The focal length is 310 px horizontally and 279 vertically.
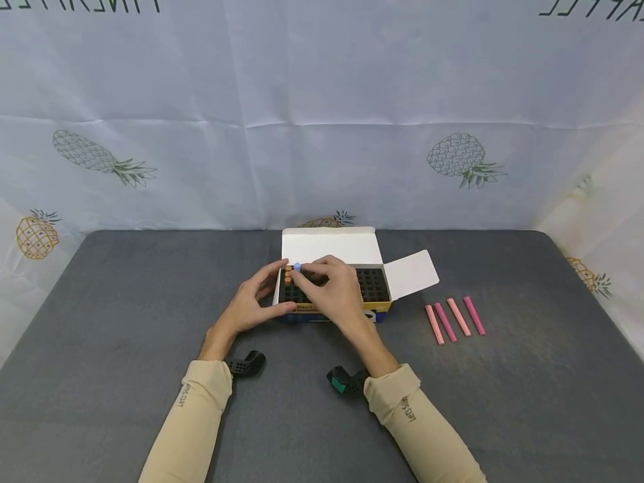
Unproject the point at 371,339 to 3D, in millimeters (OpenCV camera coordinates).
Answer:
(64, 142, 410)

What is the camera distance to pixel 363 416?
43.8 cm

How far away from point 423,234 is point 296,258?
0.33m

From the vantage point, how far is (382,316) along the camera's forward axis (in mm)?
528

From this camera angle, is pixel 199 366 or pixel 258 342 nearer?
pixel 199 366

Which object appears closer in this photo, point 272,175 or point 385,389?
point 385,389

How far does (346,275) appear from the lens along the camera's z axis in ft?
1.41

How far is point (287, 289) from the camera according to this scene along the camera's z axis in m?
0.51

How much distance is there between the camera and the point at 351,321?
0.41 metres

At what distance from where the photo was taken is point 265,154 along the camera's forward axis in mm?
500

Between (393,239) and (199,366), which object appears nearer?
(199,366)

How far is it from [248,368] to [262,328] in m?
0.08

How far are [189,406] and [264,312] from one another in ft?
0.54

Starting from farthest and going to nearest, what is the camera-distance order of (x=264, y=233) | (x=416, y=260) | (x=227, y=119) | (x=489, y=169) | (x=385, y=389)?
(x=264, y=233) > (x=489, y=169) > (x=416, y=260) > (x=227, y=119) > (x=385, y=389)

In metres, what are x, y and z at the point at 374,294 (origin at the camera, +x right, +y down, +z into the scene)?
(0.083, 0.095, 0.504)

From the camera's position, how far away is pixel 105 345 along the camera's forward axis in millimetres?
481

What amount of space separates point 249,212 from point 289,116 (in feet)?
0.78

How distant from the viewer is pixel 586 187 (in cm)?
60.4

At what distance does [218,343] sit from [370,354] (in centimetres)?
21.6

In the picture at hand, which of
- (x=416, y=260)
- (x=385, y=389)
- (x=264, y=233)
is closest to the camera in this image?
(x=385, y=389)

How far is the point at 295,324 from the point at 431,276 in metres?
0.23

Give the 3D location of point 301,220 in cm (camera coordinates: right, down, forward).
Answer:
(-4.4, -5.0, 64.7)

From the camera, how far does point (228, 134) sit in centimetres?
46.5
